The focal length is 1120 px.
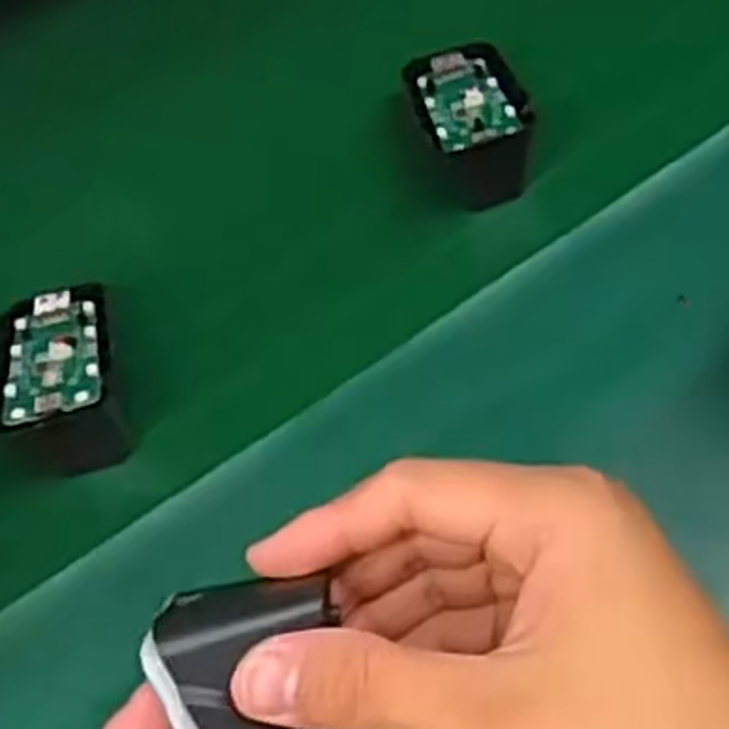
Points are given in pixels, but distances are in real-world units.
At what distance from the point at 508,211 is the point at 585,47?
0.099 metres

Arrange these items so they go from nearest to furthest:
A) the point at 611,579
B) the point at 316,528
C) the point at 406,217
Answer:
the point at 611,579 < the point at 316,528 < the point at 406,217

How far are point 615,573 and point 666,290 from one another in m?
0.178

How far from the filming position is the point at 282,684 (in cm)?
26.0

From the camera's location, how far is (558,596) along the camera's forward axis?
10.07 inches

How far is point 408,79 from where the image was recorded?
0.456 m

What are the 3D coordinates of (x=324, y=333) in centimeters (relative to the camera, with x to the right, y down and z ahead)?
(-1.5, -1.2, 44.5)

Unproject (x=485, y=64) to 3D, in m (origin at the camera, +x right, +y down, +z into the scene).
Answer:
(0.050, -0.123, 0.454)

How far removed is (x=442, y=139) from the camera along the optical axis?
0.428 meters

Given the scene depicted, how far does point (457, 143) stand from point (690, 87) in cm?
11.7

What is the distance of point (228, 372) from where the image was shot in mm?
441

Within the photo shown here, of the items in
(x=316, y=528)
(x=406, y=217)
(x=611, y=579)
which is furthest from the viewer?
(x=406, y=217)

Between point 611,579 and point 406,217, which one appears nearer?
point 611,579

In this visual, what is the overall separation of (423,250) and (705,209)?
114mm

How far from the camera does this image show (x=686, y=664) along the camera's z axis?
253 millimetres

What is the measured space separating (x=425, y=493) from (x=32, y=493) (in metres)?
0.199

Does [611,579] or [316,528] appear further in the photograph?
[316,528]

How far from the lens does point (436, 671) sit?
0.840 feet

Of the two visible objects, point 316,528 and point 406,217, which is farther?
point 406,217

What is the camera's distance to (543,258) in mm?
422

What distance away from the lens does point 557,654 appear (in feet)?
0.831

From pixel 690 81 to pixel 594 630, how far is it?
29.7cm

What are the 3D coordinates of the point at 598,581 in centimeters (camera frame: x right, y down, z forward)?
(5.5, 5.1, 25.6)
